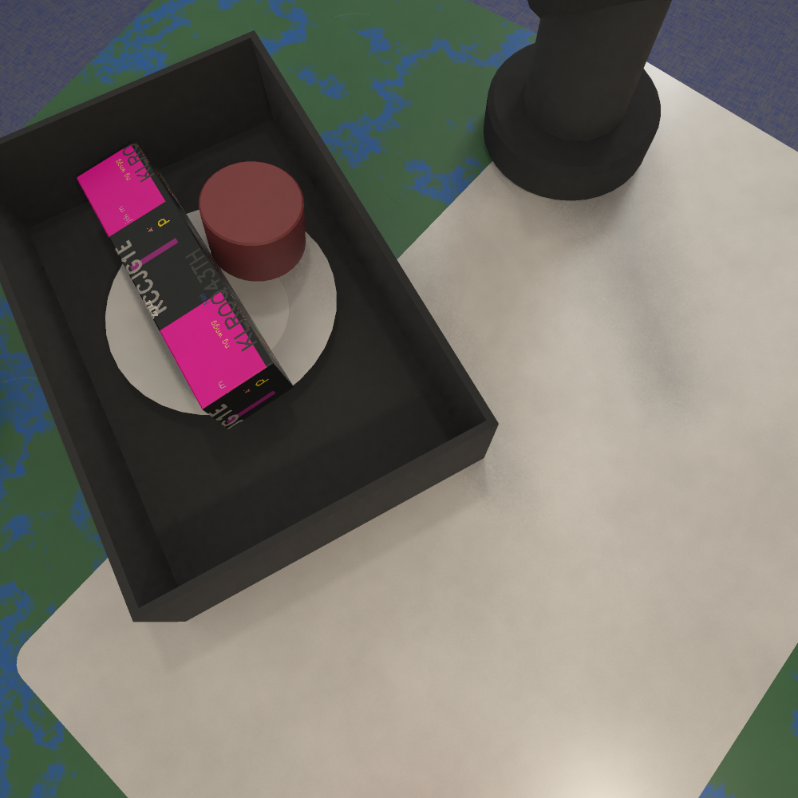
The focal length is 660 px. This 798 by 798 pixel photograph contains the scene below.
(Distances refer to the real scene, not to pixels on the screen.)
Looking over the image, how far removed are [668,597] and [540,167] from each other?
0.280m

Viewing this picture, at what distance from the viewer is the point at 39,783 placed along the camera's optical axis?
35.7 cm

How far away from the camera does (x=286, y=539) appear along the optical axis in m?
0.322

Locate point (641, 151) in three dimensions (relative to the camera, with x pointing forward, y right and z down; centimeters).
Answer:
(44.0, 16.1, -16.5)

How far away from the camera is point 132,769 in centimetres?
35.8

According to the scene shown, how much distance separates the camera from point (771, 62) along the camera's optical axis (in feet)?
4.886

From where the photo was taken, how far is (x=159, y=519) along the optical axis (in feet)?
1.303

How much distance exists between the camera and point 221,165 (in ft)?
1.567

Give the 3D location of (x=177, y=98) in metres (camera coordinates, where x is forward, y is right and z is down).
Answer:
(0.434, -0.145, -0.197)

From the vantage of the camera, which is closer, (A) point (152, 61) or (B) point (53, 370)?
(B) point (53, 370)

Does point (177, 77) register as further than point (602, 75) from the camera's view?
Yes

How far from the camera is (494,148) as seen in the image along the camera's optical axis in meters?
0.461

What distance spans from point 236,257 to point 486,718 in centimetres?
29.8

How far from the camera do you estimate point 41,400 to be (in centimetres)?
42.7

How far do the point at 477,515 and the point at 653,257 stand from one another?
21.5 centimetres

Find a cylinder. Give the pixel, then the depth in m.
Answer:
[254, 220], 0.386 m

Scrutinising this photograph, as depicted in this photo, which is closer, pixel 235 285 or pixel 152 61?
pixel 235 285

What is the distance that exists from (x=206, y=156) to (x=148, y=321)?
137 millimetres
